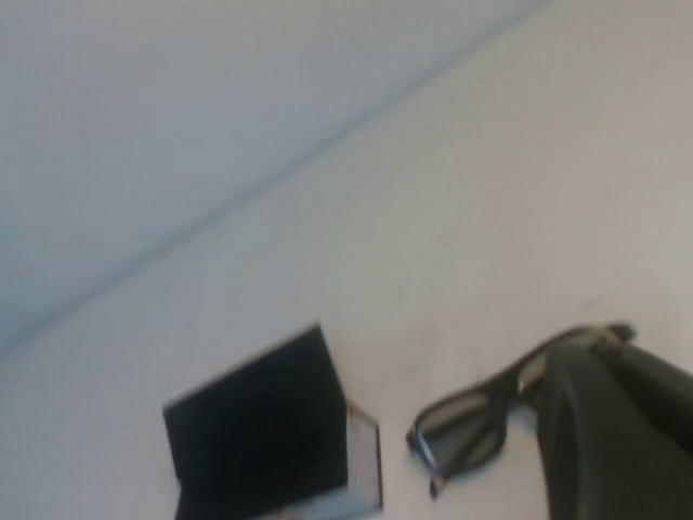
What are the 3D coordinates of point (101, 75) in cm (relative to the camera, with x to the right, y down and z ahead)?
(-25.5, -20.9, 69.6)

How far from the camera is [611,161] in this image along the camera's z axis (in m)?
0.511

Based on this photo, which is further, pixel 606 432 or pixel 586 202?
pixel 586 202

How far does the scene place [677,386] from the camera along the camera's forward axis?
98 mm

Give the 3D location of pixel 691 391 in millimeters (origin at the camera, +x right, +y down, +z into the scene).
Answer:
(51, 17, 98)

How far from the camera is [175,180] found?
0.797 meters

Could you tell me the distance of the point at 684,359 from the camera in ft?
1.205

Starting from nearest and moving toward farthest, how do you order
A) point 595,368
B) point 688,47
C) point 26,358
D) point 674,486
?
point 674,486 < point 595,368 < point 688,47 < point 26,358

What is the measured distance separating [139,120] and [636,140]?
511 mm

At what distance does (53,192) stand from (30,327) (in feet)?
0.815

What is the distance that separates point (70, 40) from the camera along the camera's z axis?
0.668m

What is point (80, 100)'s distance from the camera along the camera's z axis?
2.335ft

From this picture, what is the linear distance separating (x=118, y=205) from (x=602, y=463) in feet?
2.640

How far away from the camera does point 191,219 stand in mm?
840

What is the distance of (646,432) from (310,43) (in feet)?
2.209

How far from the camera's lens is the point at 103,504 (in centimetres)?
66.5

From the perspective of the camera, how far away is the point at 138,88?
71.1cm

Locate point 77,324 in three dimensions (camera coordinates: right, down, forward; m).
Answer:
(-0.418, 0.079, 1.037)

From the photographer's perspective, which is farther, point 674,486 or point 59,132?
point 59,132

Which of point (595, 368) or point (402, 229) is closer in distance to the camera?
point (595, 368)

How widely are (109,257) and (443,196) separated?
47.2cm

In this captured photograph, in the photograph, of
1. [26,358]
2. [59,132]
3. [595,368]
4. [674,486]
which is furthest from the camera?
[26,358]

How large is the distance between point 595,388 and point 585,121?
0.517m
